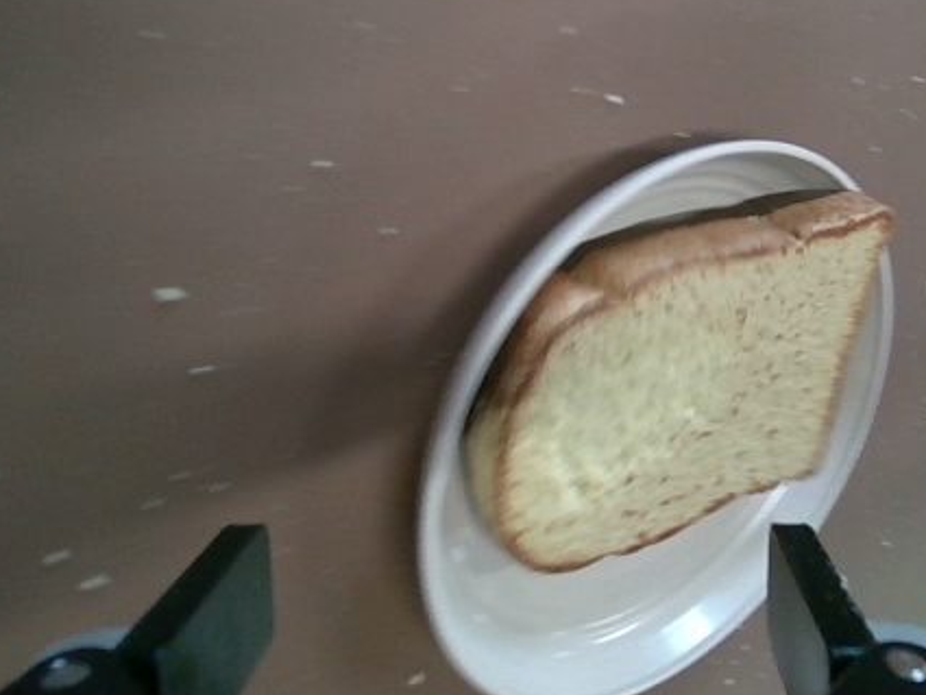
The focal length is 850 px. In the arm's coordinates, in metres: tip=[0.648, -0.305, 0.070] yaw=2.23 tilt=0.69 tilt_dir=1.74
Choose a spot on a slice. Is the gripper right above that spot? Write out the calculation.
Slice: at (687, 378)
Where the gripper would land: (365, 374)
Offset right in the picture ≈ 0.089 m
Offset up in the picture ≈ -0.022 m
Picture right, in the arm's axes = (cos(yaw), sin(yaw)) = (cos(2.23), sin(2.23)) = (-0.612, 0.790)
Picture up, in the arm's axes = (-sin(yaw), cos(yaw)) = (-0.790, -0.612)
Move = offset right × picture right + offset up × picture up = 0.089 × (-0.612, 0.790) + (-0.022) × (-0.790, -0.612) = (-0.037, 0.084) m
Goal = tip + move = (0.648, -0.305) + (-0.037, 0.084) = (0.611, -0.221) m
Distance to move = √((-0.037)² + 0.084²) = 0.092 m
Lined up (within 0.02 m)? 0.092 ≥ 0.02, so no
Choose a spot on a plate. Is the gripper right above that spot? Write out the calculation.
Plate: at (591, 637)
Where the gripper would land: (365, 374)
Offset right in the picture ≈ 0.062 m
Offset up in the picture ≈ -0.124 m
Picture right, in the arm's axes = (cos(yaw), sin(yaw)) = (cos(2.23), sin(2.23)) = (-0.612, 0.790)
Picture up, in the arm's axes = (-sin(yaw), cos(yaw)) = (-0.790, -0.612)
Move = offset right × picture right + offset up × picture up = 0.062 × (-0.612, 0.790) + (-0.124) × (-0.790, -0.612) = (0.060, 0.125) m
Goal = tip + move = (0.648, -0.305) + (0.060, 0.125) = (0.708, -0.180) m
Distance to move = √(0.060² + 0.125²) = 0.139 m
Lined up (within 0.02 m)? 0.139 ≥ 0.02, so no
